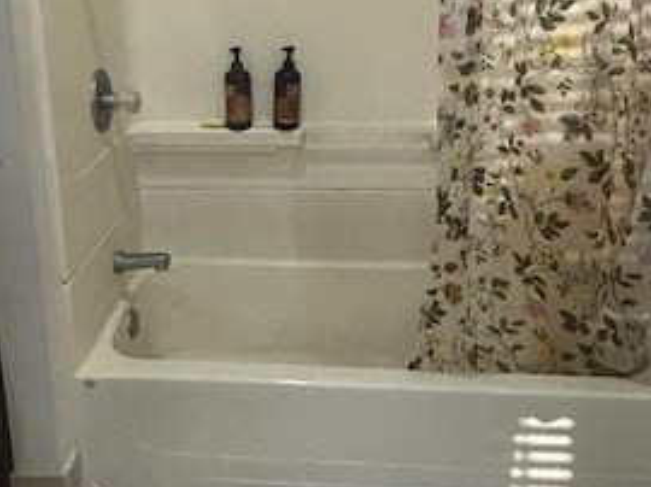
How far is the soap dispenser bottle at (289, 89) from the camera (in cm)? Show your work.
Opposite edges: (289, 45), (286, 133)
Actual size: about 25.0 cm
Size in the image = sqrt((289 - 286)^2 + (133 - 45)^2) = 88 px
Focal length: about 810 px
Depth = focal length * actual size / size in the image = 810 * 25.0 / 88 = 230.1 cm
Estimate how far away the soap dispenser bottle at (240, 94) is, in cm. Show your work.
Opposite edges: (238, 46), (238, 132)
Actual size: about 24.7 cm
Size in the image = 132 - 46 = 86 px
Depth = focal length * actual size / size in the image = 810 * 24.7 / 86 = 232.6 cm
